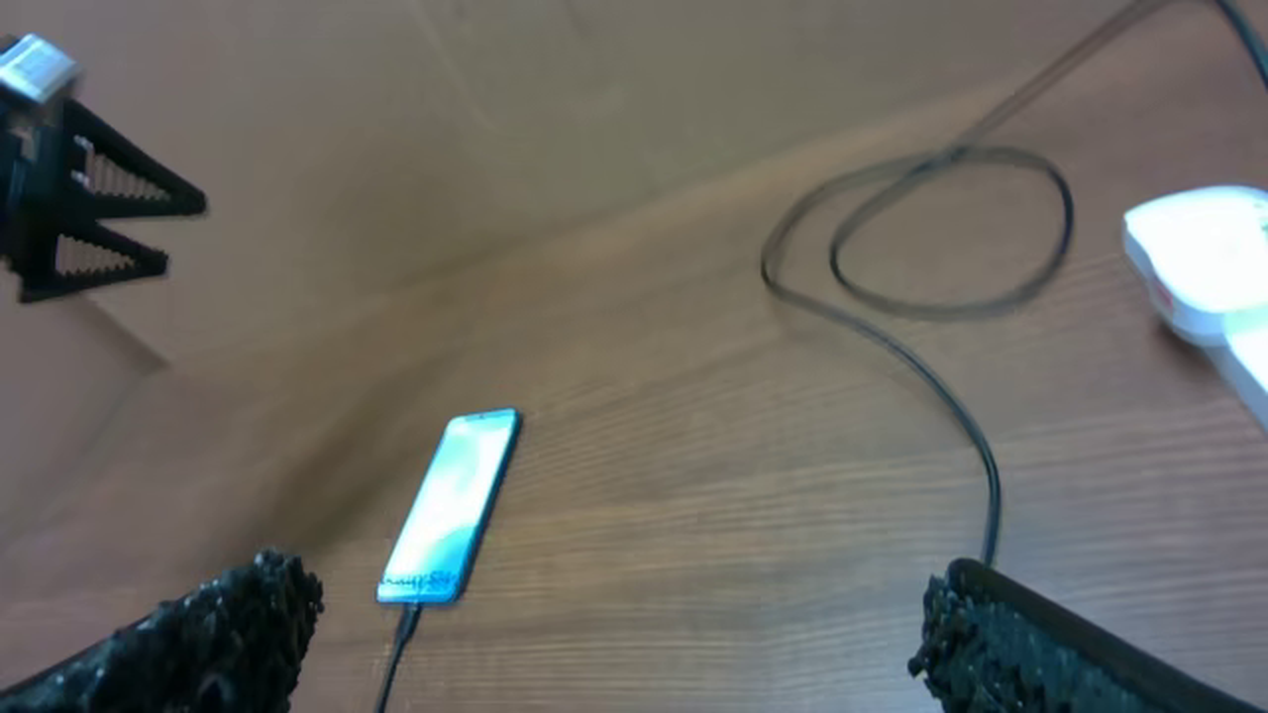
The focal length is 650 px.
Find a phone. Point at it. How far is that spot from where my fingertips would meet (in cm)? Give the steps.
Where the fingertips would meet: at (626, 589), depth: about 9.5 cm
Phone: at (432, 553), depth: about 45.3 cm
Forward = object depth - fingertip depth = 45.3 - 9.5 = 35.8 cm
Right of the fingertips: about -13.8 cm
Down from the fingertips: about 10.7 cm
Straight-line distance = sqrt(forward^2 + right^2 + down^2) = sqrt(35.8^2 + (-13.8)^2 + 10.7^2) = 39.8 cm
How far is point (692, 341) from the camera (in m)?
0.50
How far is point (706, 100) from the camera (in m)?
0.61
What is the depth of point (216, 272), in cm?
83.0
